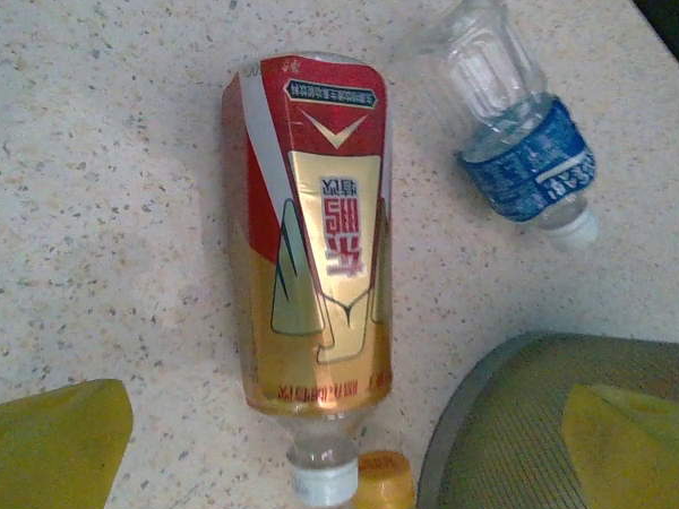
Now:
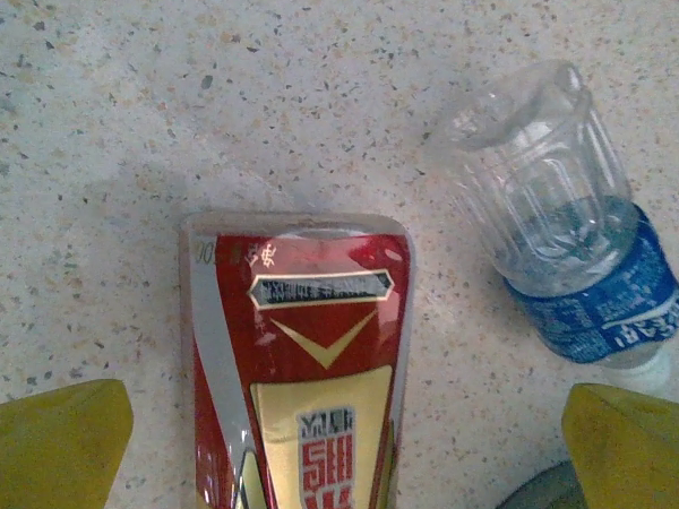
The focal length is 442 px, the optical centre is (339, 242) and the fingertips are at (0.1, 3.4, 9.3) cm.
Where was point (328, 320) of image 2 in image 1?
[336, 116]
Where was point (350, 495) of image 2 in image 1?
[358, 244]
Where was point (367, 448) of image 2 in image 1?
[367, 211]
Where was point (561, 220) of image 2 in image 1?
[494, 88]
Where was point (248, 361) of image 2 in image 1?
[285, 135]
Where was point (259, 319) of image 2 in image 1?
[292, 107]
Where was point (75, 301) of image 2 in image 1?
[144, 154]
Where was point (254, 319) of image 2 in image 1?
[288, 107]
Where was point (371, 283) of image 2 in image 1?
[362, 96]
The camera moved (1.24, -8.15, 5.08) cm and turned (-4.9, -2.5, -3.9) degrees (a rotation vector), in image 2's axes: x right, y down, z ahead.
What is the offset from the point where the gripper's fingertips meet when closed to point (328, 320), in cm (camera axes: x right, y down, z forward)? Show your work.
Match in image 1: (336, 116)
Lens distortion: small
With the camera's turn undone = (336, 116) rotated by (4.9, 2.5, 3.9) degrees = (366, 75)
Shift in y = 75 - 320 = -245 px
Pixels from centre = 75 - 242 = -167 px
Depth = (focal length * move down - pixels from centre * move ahead) / shift = (442 * (-8.15) - (-167) * 5.08) / (-245) = (-3602.3 - (-848.36)) / (-245) = -2753.94 / (-245) = 11.2 cm
Right of the camera = (x - centre x) * depth / focal length = (328 - 339) * 11.2 / 442 = -0.3 cm
Down from the camera = (y - centre y) * depth / focal length = (320 - 242) * 11.2 / 442 = 2.0 cm
From the fingertips = (right, down, depth) - fingertips = (-0.3, 2.0, 11.2) - (0.1, 3.4, 9.3) = (-0.4, -1.4, 1.9) cm
Between the fingers? no
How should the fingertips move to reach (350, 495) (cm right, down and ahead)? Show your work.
Match in image 1: (358, 244)
Lens distortion: small
With the camera's turn undone = (358, 244) rotated by (4.9, 2.5, 3.9) degrees = (379, 208)
Shift in y = 208 - 495 = -287 px
Pixels from centre = 208 - 242 = -34 px
Depth = (focal length * move down - pixels from centre * move ahead) / shift = (442 * (-8.15) - (-34) * 5.08) / (-287) = (-3602.3 - (-172.72)) / (-287) = -3429.58 / (-287) = 11.9 cm
Right of the camera = (x - centre x) * depth / focal length = (350 - 339) * 11.9 / 442 = 0.3 cm
Down from the camera = (y - centre y) * depth / focal length = (495 - 242) * 11.9 / 442 = 6.8 cm
From the fingertips = (right, down, depth) - fingertips = (0.3, 6.8, 11.9) - (0.1, 3.4, 9.3) = (0.2, 3.4, 2.6) cm
Between the fingers? no
